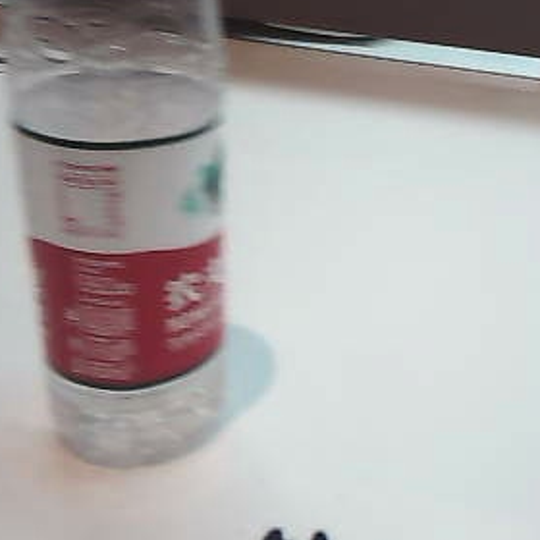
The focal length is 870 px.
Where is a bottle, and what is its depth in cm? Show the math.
Position in the image: (118, 135)
Edge pixels: (11, 123), (223, 108)
Apparent size = √((223 - 11)² + (123 - 108)²) = 213 px
Real size ≈ 6.3 cm
Depth = focal length · real size / apparent size = 870 · 6.3 / 213 = 25.7 cm
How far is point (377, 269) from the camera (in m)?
0.447
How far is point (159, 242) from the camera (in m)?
0.277
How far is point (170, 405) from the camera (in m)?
0.310
